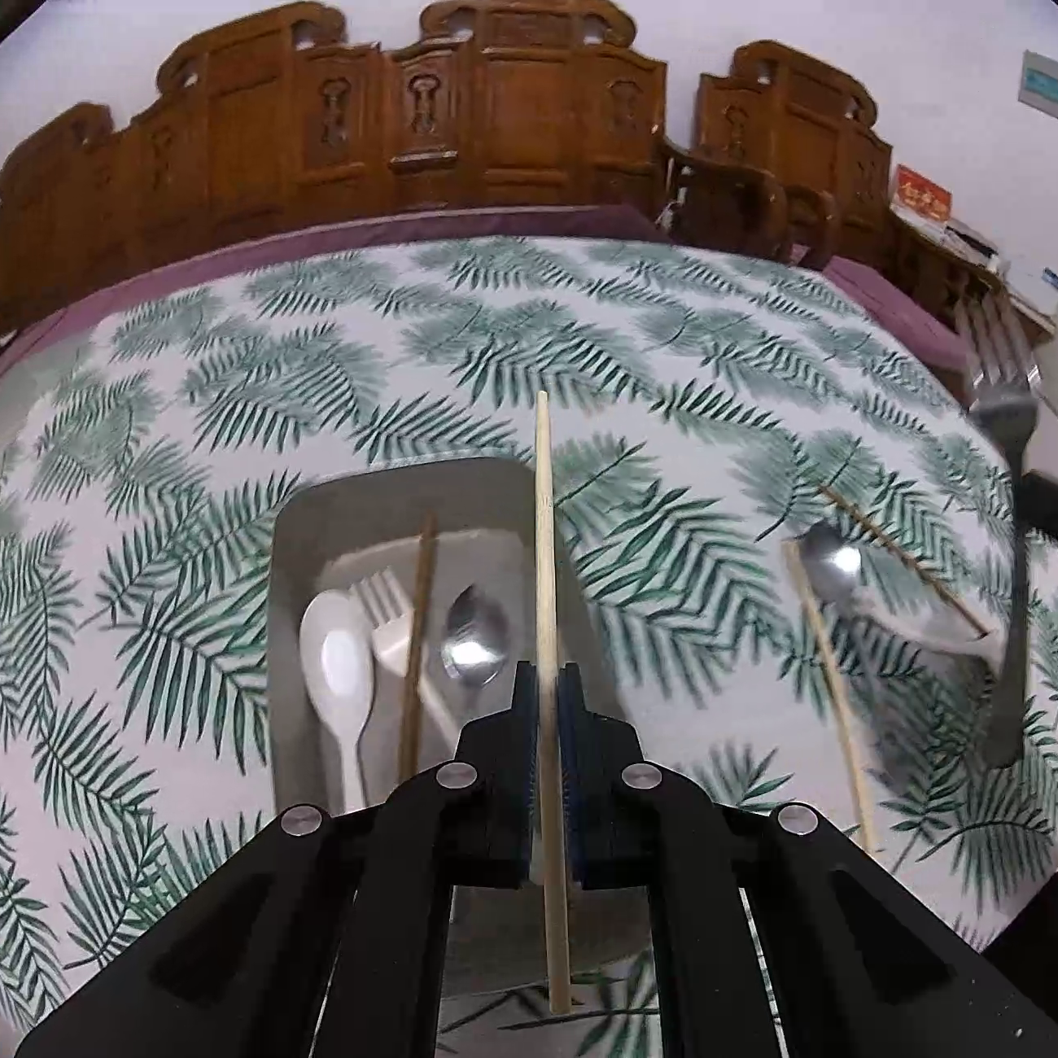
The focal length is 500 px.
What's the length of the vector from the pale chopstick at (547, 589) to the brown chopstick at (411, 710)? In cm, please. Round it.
approximately 10 cm

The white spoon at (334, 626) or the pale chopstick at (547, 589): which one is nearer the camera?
the pale chopstick

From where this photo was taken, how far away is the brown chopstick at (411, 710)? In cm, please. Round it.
approximately 20 cm

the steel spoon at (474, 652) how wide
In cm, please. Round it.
approximately 3 cm

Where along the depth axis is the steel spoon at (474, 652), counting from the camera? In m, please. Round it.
approximately 0.21 m

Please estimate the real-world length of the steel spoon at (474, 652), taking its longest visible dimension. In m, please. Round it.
approximately 0.04 m

